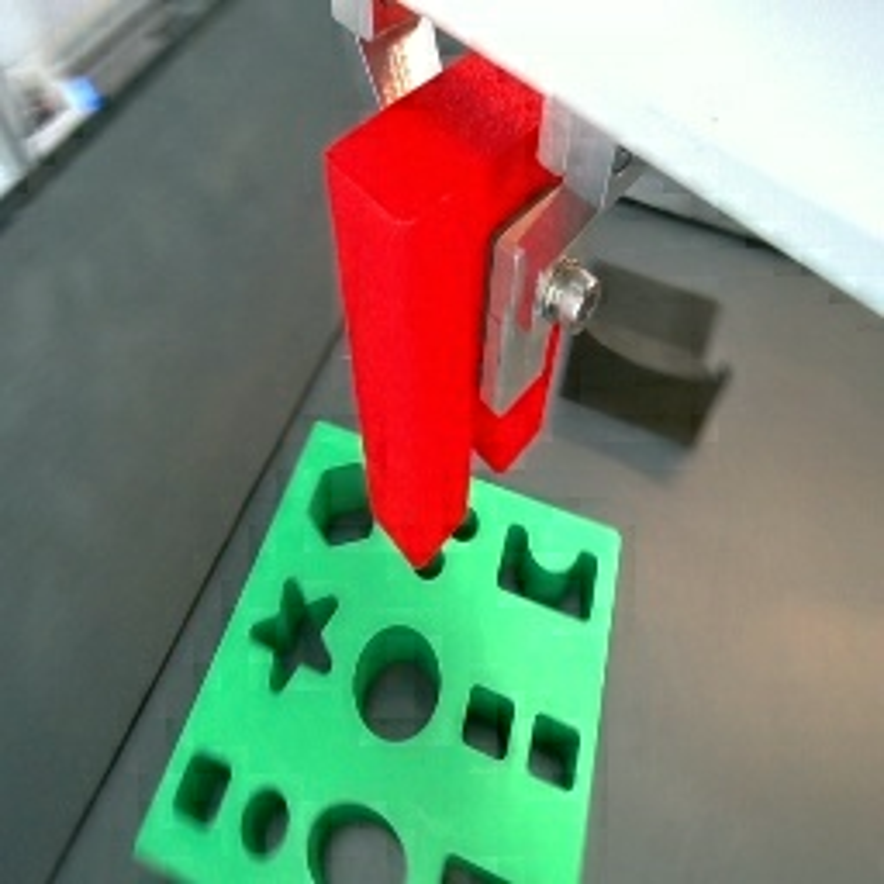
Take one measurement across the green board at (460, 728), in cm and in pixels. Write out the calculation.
Real size ~ 22.8 cm
Edges: (221, 640), (591, 776)
Apparent size = sqrt((591 - 221)**2 + (776 - 640)**2) = 394 px
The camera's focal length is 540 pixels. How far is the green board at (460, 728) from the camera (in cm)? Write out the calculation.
Depth = focal length * real size / apparent size = 540 * 22.8 / 394 = 31.2 cm
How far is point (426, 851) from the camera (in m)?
0.286
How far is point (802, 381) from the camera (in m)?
0.487
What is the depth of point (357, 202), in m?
0.111
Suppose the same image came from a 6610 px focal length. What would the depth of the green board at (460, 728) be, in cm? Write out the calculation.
Depth = focal length * real size / apparent size = 6610 * 22.8 / 394 = 382.5 cm
